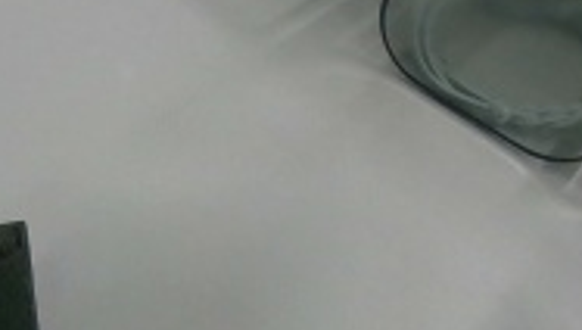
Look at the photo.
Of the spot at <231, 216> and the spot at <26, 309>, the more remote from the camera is the spot at <231, 216>.
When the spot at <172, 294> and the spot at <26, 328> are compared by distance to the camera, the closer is the spot at <26, 328>.
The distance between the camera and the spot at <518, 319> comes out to 12.9 cm.
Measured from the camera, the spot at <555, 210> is 15.0 cm away.
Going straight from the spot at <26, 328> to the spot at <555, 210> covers 11.4 cm.
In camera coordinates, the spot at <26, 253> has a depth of 8.4 cm.
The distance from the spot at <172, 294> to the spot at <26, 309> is 4.0 cm.
